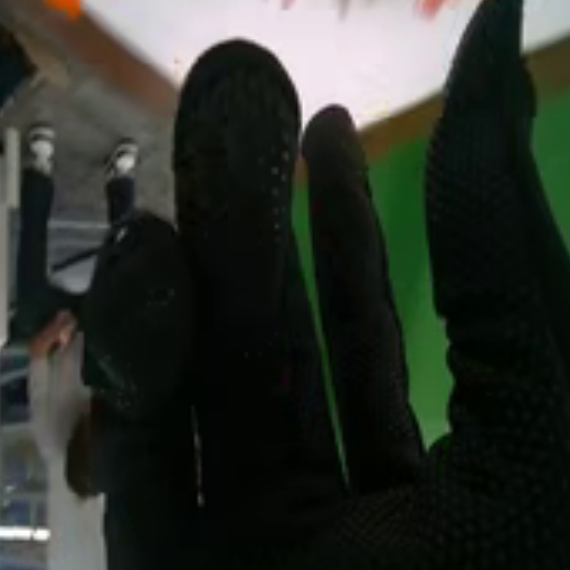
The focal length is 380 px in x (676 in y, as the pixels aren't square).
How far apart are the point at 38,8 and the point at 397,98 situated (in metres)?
0.232

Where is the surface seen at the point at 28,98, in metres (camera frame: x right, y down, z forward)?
(-1.098, -0.449, 1.605)

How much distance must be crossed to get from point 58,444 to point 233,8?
1.747 m

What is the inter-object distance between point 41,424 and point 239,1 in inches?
70.57

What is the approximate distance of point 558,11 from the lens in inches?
9.10

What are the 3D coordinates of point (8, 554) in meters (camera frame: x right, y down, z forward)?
(-2.697, 1.482, 3.688)

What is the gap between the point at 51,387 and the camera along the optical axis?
163.1 cm

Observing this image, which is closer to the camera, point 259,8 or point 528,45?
point 259,8

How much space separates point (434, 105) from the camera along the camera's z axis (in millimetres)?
302

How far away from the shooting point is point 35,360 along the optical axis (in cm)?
167.4

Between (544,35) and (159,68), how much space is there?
0.820 feet

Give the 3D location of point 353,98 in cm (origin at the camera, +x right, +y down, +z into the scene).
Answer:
(5.1, -7.8, 28.1)

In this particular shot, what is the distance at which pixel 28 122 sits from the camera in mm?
1729

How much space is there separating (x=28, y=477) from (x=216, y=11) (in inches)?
181.31

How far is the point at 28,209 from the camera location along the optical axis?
1.790m

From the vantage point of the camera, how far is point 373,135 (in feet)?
1.071

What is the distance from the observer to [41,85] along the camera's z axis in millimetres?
1557

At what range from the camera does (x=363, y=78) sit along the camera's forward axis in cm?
26.4

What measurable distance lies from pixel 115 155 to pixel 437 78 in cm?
200.2
